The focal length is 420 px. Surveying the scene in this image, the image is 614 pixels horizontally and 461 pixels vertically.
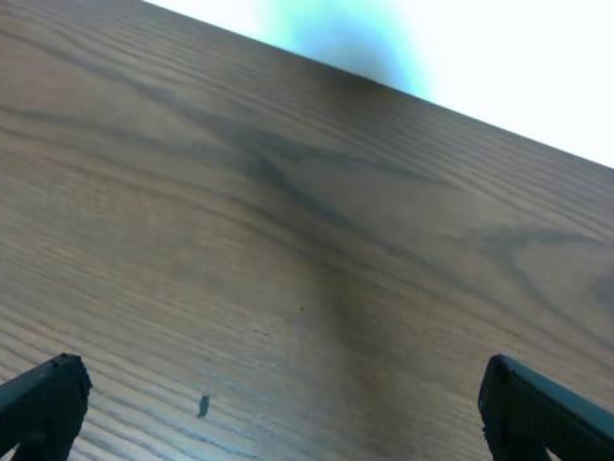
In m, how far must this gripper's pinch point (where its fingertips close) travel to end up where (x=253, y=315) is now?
0.204

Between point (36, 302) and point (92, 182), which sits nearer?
point (36, 302)

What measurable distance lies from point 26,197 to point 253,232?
175 mm

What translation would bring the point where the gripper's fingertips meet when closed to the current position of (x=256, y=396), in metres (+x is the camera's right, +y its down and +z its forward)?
(-0.027, 0.079, 0.185)

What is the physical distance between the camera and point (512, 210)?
0.340 meters

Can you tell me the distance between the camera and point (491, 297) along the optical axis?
31.9 centimetres

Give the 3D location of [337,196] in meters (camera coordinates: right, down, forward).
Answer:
(0.023, -0.026, 0.327)

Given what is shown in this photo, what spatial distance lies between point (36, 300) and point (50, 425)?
0.791 feet

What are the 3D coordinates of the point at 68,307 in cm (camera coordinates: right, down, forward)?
(-16.9, 5.5, 28.1)

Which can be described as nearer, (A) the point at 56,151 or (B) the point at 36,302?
(B) the point at 36,302

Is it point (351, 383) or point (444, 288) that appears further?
point (444, 288)

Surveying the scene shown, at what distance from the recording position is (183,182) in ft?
1.037

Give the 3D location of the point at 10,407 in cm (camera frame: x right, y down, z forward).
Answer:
(-5.3, 3.2, 7.0)

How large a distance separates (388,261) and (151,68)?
0.822 feet

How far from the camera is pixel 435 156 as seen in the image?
13.62 inches

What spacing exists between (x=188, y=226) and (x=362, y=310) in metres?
0.143

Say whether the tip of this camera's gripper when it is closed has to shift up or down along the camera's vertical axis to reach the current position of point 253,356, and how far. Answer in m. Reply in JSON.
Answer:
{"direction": "down", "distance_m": 0.054}

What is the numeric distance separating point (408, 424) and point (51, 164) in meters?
0.325

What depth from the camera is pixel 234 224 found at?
0.311 metres

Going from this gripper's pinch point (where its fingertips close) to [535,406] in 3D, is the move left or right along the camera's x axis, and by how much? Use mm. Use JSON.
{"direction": "right", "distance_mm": 47}

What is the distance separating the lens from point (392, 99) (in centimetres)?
35.7

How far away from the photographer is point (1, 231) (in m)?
0.290

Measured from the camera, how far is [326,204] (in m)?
0.324

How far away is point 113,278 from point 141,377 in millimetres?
72

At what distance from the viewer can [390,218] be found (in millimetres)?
327
